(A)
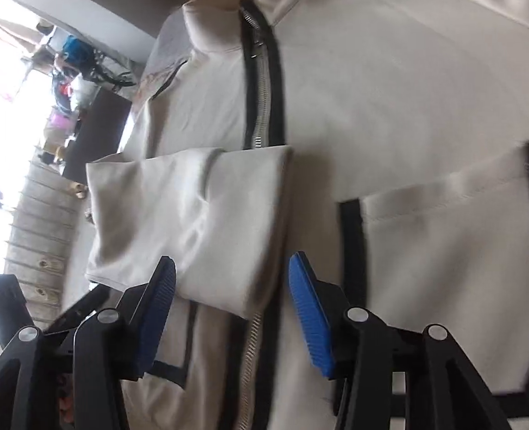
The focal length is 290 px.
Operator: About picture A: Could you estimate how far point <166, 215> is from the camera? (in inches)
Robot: Approximately 10.2 inches
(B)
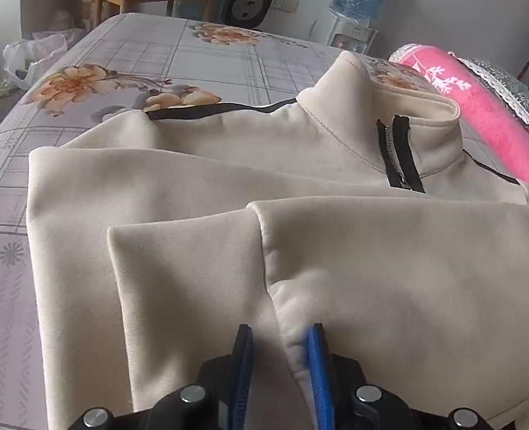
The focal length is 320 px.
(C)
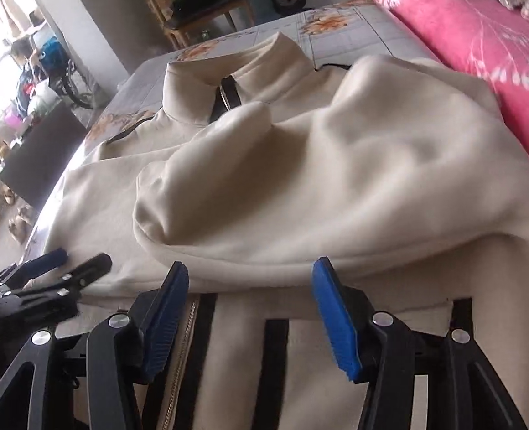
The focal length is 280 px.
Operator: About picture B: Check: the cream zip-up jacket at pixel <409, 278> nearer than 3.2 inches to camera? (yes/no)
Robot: No
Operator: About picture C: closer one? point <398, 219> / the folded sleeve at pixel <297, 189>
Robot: Point <398, 219>
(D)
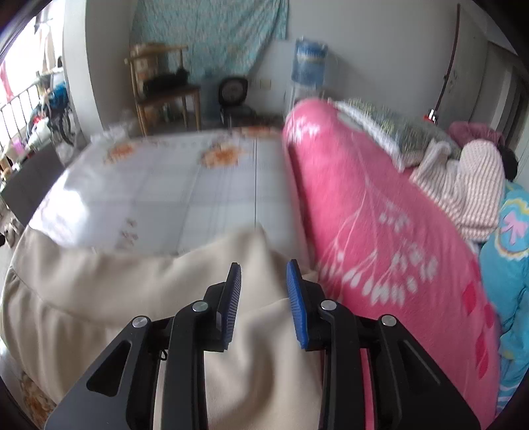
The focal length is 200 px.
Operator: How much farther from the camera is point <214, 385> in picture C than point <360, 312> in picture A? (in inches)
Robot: 2.7 inches
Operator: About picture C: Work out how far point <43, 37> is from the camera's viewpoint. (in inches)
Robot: Approximately 55.0 inches
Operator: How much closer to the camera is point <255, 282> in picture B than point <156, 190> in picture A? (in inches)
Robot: 5.9 inches
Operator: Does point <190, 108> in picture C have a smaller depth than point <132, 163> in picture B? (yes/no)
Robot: No
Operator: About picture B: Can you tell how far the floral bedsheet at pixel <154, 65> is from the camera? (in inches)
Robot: Approximately 11.6 inches
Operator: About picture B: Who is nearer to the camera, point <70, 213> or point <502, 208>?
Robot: Point <70, 213>
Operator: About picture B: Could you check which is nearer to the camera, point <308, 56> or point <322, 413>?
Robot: Point <322, 413>
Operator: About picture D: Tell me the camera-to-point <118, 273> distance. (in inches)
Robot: Approximately 6.7 inches
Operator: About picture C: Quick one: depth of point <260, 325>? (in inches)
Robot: Approximately 6.4 inches
